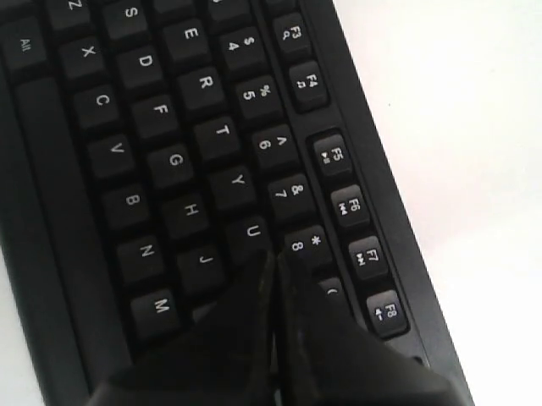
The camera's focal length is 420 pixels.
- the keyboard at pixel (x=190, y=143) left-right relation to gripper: Left
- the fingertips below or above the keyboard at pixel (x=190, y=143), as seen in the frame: Below
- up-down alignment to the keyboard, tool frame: 3.5 cm up
